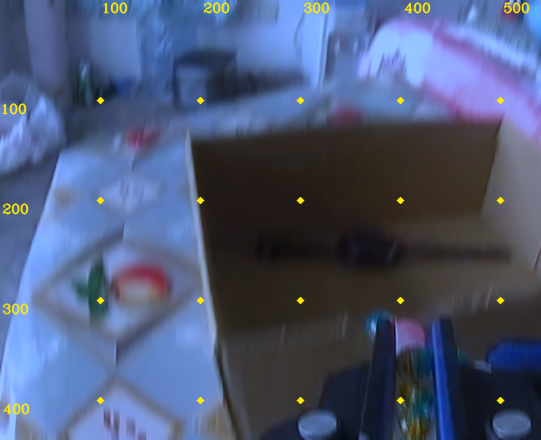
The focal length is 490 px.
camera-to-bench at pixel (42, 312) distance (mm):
375
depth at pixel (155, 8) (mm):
1900
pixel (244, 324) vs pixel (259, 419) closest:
pixel (259, 419)
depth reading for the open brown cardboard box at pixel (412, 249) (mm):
432
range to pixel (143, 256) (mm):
434
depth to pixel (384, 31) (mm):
1034
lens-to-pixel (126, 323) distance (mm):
368
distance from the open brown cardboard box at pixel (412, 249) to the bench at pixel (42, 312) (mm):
338
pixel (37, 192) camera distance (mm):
1440
